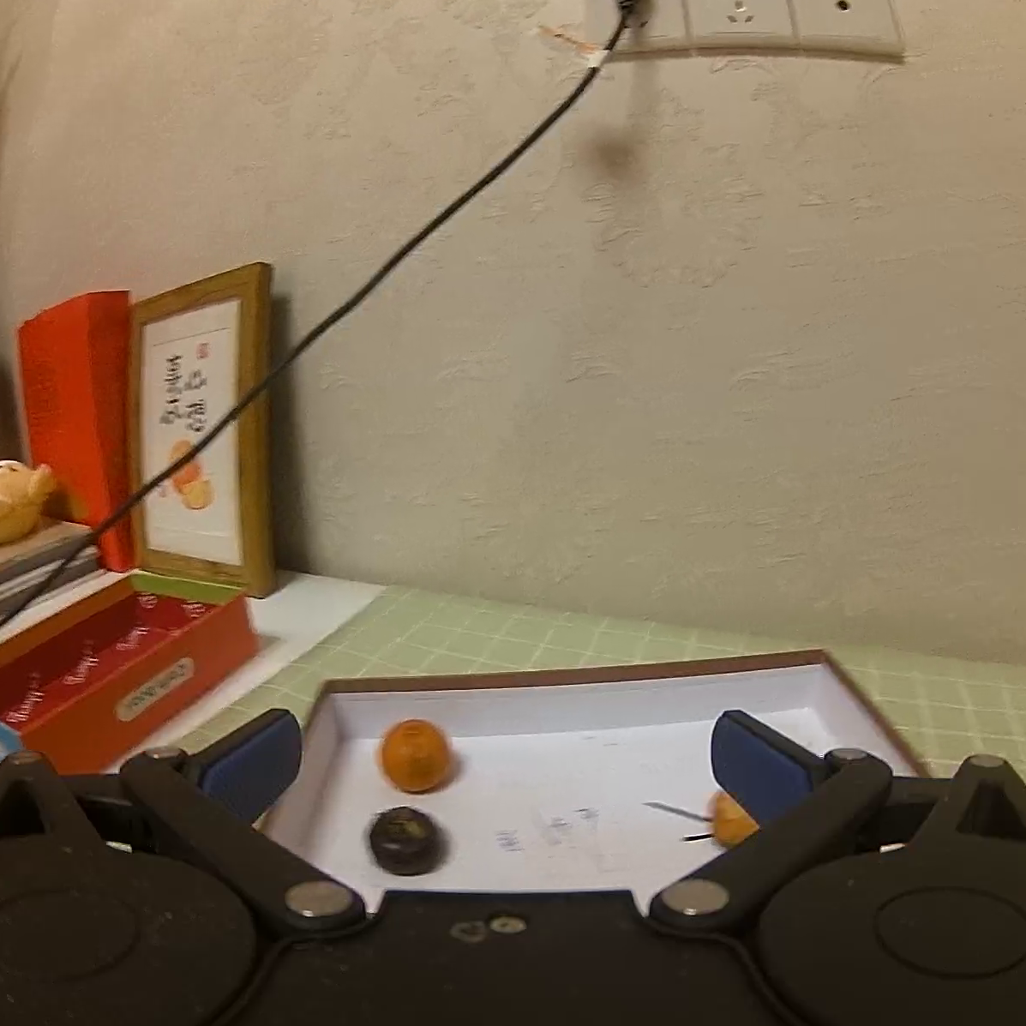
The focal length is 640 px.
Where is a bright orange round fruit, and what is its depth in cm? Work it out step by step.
Location: (417, 759)
Edges: (398, 723), (432, 789)
Size in pixels = sqrt((432 - 398)^2 + (789 - 723)^2) = 74 px
Physical size: about 4.2 cm
Depth = focal length * physical size / size in pixels = 640 * 4.2 / 74 = 36.3 cm
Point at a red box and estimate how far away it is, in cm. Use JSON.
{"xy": [36, 700], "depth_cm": 43.1}
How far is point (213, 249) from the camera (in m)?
0.627
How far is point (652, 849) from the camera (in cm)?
30.0
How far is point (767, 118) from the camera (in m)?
0.378
